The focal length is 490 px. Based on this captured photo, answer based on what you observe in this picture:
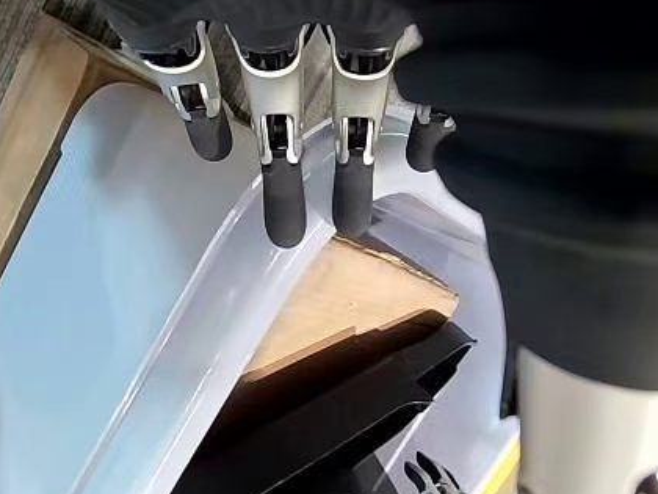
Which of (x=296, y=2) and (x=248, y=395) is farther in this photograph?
(x=248, y=395)

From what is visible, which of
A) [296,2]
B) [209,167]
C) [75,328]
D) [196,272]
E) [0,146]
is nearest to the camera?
[296,2]

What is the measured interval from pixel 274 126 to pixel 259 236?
0.034 metres

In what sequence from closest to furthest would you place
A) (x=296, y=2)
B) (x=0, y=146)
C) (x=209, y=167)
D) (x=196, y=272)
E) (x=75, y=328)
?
1. (x=296, y=2)
2. (x=196, y=272)
3. (x=209, y=167)
4. (x=75, y=328)
5. (x=0, y=146)

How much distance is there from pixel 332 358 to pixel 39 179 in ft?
0.878

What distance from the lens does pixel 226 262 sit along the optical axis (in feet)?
0.469

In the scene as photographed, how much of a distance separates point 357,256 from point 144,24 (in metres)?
0.224

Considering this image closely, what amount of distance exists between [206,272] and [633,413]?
0.110m

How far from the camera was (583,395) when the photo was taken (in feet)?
0.219

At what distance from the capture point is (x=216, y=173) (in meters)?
0.240

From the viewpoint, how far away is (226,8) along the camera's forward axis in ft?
0.230

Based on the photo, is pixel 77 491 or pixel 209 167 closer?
pixel 77 491

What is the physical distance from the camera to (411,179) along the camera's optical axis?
0.167m

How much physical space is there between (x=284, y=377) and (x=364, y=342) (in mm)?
71

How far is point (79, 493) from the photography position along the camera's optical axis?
0.152m

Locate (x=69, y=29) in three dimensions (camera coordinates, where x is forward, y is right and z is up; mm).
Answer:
(474, -254, 213)

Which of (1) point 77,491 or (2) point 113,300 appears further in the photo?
(2) point 113,300

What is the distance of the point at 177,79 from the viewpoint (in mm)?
118

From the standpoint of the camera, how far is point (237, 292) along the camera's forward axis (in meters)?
0.143

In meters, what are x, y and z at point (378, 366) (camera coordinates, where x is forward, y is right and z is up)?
(0.303, 0.030, -0.074)

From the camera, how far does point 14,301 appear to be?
0.350 m

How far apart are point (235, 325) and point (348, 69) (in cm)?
7.7

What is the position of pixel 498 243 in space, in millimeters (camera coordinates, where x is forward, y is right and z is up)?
(65, 22, 0)
